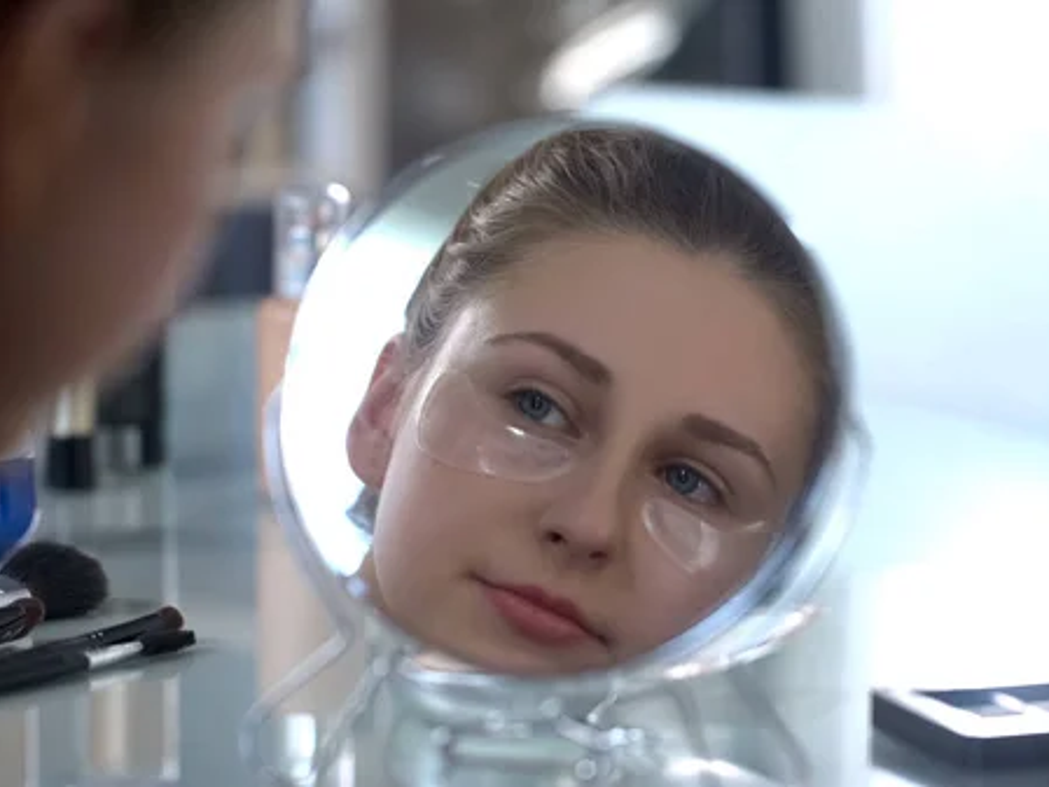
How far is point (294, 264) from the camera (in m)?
1.080
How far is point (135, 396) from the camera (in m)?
1.256
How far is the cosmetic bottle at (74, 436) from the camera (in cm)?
119.3
